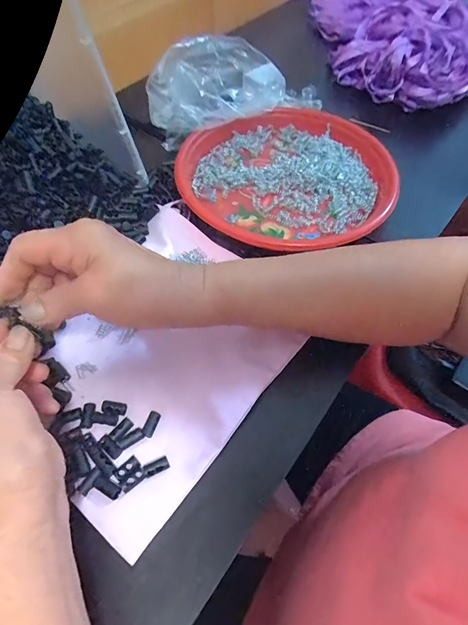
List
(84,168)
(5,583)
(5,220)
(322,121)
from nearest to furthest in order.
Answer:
(5,583) < (5,220) < (84,168) < (322,121)

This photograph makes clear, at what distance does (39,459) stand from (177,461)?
99mm

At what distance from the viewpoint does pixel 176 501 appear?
0.258 metres

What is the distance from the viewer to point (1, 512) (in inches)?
7.27

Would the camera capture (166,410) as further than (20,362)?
Yes

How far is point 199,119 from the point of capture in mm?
436

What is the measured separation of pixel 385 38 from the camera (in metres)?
0.517

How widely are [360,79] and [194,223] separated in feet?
1.164

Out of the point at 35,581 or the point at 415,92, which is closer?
the point at 35,581

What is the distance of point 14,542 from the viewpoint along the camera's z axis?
0.181m

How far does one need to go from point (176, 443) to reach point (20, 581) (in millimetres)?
122

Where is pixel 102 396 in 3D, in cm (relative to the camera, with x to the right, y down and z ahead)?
(-10.7, 6.9, 30.3)

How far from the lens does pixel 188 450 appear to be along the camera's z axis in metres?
0.275

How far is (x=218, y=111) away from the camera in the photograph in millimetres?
452

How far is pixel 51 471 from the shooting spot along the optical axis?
8.22 inches

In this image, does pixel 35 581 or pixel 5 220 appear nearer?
pixel 35 581

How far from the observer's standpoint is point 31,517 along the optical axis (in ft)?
0.619

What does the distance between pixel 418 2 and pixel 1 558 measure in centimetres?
77.6

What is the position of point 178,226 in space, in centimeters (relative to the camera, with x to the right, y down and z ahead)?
(-5.7, -8.9, 38.5)

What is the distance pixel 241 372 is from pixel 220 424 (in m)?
0.043

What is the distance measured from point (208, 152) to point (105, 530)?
15.97 inches

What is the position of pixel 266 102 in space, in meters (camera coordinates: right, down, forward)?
(0.041, -0.261, 0.464)

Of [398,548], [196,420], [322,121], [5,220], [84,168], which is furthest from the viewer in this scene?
[322,121]
